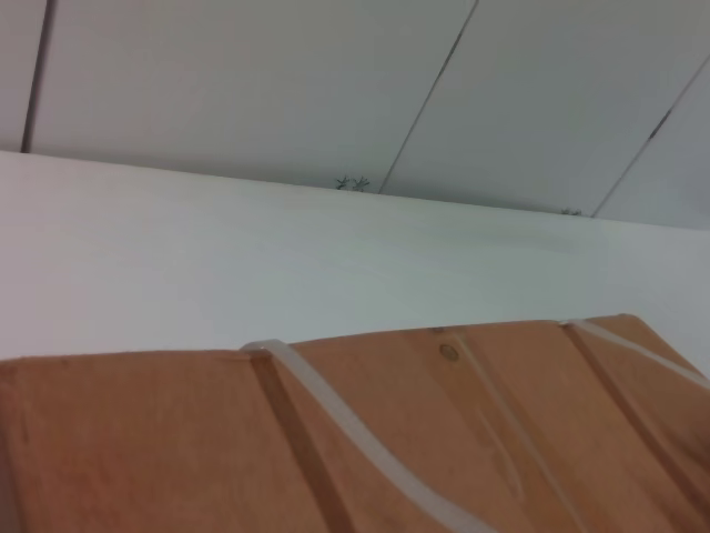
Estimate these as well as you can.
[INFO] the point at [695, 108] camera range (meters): 0.725
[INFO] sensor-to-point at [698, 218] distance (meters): 0.863
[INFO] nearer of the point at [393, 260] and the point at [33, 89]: point at [33, 89]
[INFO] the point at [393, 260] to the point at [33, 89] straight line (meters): 0.270
